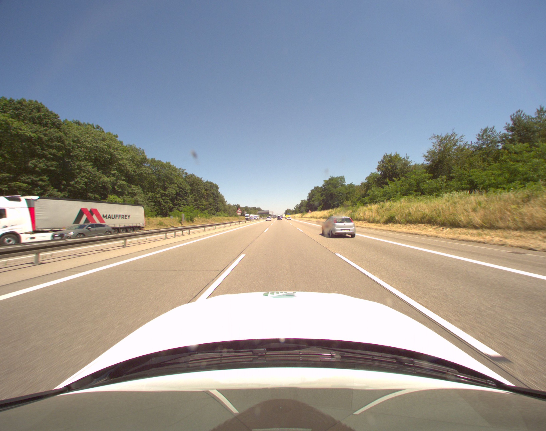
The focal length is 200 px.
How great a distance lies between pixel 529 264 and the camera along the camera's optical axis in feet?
19.5

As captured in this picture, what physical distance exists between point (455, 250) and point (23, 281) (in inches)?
547

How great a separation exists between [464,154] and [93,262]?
51584 millimetres

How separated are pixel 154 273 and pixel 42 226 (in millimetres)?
20360

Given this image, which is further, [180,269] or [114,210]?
[114,210]

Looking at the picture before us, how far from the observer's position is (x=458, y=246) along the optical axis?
373 inches

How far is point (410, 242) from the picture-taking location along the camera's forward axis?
10931 millimetres

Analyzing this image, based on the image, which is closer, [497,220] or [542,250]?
[542,250]

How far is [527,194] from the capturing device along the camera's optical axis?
11.3m

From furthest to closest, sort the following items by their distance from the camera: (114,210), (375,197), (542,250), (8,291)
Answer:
1. (375,197)
2. (114,210)
3. (542,250)
4. (8,291)

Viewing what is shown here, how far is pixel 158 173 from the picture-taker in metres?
71.1

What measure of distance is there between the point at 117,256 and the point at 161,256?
1785 millimetres

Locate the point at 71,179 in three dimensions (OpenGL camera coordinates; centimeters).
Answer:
(-4319, 724, -4301)

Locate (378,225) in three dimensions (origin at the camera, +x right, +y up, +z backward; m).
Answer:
(11.51, -1.20, -23.06)

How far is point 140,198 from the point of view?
5482cm

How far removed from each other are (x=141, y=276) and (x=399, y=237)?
1386 centimetres

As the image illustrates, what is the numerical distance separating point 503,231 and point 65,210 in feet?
108

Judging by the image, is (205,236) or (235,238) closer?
(235,238)

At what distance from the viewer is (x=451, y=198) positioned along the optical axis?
16.8 m

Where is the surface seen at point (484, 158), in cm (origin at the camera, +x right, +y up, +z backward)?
(3471, 913, -3412)

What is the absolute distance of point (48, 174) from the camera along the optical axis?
3863cm

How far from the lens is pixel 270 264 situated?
6.40m

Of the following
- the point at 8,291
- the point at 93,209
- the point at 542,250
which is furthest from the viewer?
the point at 93,209
